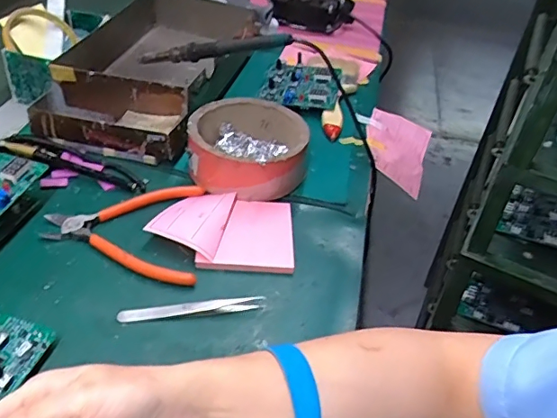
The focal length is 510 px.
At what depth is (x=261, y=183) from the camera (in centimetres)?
49.5

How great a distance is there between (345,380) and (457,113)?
2.473 metres

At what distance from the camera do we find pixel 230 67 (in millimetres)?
673

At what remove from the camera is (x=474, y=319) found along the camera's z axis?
26.16 inches

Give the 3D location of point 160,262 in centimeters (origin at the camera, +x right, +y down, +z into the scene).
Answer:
(-10.2, 4.6, 43.9)

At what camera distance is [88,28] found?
0.653 meters

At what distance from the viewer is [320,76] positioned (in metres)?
0.669

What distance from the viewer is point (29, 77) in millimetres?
574

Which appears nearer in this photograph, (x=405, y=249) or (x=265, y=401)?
(x=265, y=401)

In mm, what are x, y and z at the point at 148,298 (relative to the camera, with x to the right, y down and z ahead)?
(-106, 72, 413)

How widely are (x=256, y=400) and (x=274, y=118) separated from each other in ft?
1.090

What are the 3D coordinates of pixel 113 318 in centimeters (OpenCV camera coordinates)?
(-12.8, 8.5, 39.6)

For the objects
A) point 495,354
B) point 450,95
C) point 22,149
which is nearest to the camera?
point 495,354

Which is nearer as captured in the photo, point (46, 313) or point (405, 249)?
point (46, 313)

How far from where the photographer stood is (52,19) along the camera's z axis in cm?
60.6

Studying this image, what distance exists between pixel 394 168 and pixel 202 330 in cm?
33.0

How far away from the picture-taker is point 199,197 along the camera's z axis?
49.2 cm

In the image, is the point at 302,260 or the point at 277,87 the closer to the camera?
the point at 302,260

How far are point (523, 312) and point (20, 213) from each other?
0.596 meters

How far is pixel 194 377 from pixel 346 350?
0.332ft

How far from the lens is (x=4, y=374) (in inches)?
13.20

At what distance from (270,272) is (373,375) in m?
0.148

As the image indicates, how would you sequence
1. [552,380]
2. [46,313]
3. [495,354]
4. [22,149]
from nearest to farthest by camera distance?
[552,380] → [495,354] → [46,313] → [22,149]
